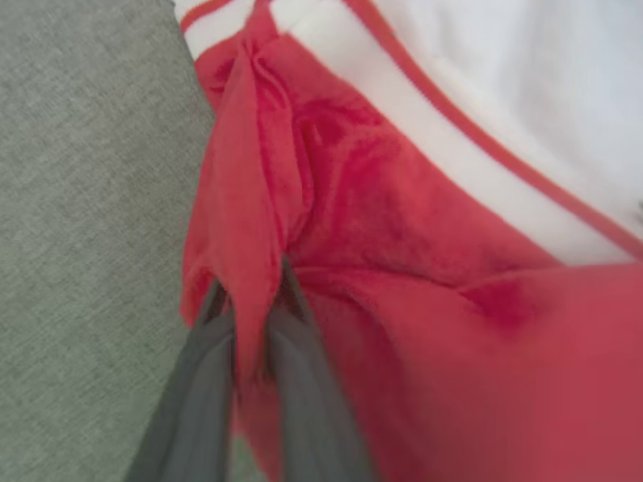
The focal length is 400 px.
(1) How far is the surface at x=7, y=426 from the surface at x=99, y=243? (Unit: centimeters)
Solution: Close to 6.3 cm.
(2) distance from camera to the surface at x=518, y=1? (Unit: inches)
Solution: The camera is 5.8 in from the surface at x=518, y=1.
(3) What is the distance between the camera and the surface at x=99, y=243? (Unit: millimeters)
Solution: Approximately 116 mm.
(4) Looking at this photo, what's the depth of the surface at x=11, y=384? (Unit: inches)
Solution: Maybe 4.3 in.
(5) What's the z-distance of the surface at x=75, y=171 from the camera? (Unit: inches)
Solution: I'd estimate 4.5 in.
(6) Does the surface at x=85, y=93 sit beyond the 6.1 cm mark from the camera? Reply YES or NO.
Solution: YES
